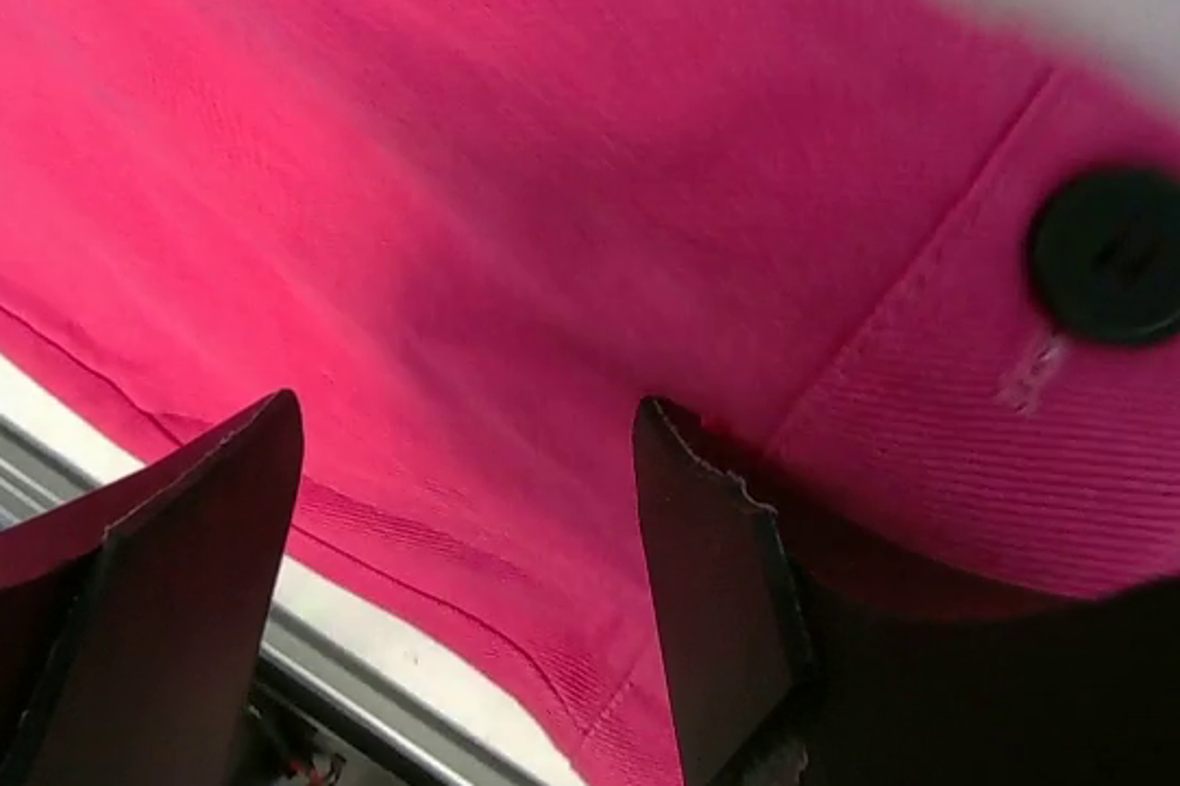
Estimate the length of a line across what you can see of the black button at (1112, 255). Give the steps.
Physical size ≈ 2.2 cm
Edge pixels: (1112, 168), (1112, 342)
Size in pixels = 342 - 168 = 174 px
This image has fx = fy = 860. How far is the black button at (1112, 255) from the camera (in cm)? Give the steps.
Distance from the camera = focal length × physical size / size in pixels = 860 × 2.2 / 174 = 10.9 cm
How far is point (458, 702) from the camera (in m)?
0.293
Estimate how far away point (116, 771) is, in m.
0.080
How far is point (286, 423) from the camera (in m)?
0.139
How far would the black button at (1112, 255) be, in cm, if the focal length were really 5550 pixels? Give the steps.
Distance from the camera = focal length × physical size / size in pixels = 5550 × 2.2 / 174 = 70.2 cm
